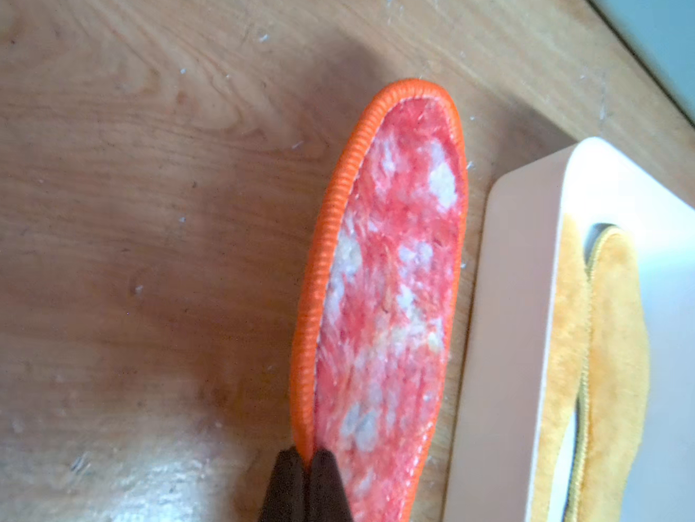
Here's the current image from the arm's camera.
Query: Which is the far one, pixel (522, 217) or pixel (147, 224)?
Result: pixel (522, 217)
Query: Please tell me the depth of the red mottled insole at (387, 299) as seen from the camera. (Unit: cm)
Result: 11.7
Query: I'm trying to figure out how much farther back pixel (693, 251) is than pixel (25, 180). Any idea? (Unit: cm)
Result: 17.7
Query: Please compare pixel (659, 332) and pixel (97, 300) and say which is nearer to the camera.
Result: pixel (97, 300)
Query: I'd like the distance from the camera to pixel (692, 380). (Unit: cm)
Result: 25.6
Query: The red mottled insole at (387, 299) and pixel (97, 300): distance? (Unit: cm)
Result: 8.8
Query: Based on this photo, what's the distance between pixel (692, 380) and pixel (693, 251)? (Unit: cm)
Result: 7.7
